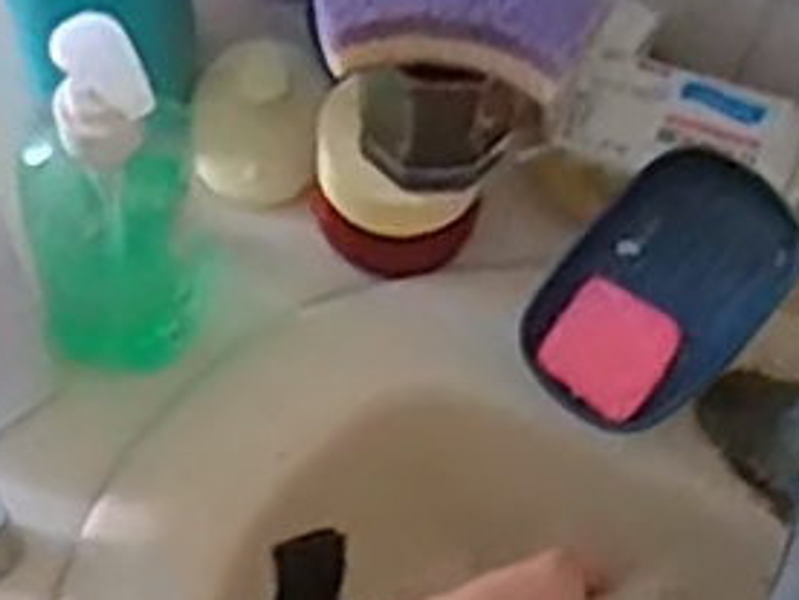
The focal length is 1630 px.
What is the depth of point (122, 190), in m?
0.600
